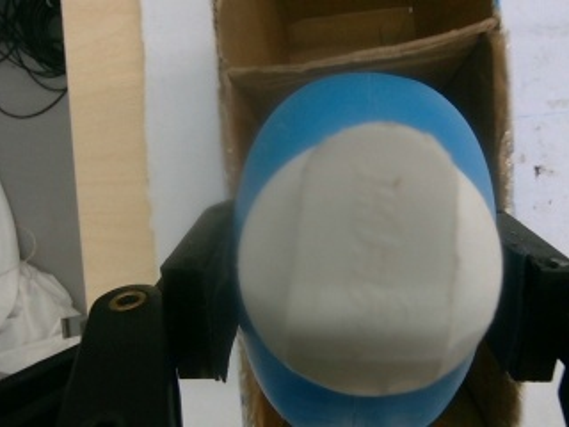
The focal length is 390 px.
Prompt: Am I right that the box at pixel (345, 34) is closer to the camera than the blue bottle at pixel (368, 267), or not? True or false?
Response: false

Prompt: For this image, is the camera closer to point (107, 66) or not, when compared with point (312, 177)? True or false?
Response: false

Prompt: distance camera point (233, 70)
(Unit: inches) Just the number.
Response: 5.5

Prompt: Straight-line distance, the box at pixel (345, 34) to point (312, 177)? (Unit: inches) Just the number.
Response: 10.5

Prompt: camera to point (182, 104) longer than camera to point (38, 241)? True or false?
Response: false

